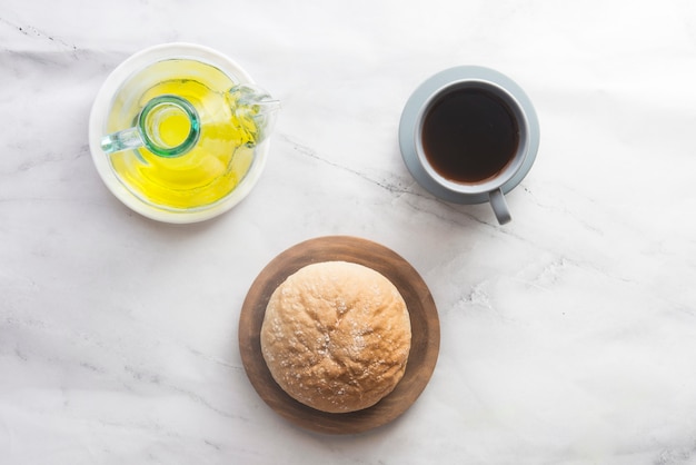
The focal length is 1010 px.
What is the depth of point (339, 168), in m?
0.882
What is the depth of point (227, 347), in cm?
88.6
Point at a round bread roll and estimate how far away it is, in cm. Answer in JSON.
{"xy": [336, 336], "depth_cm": 82.0}
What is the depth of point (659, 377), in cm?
89.3
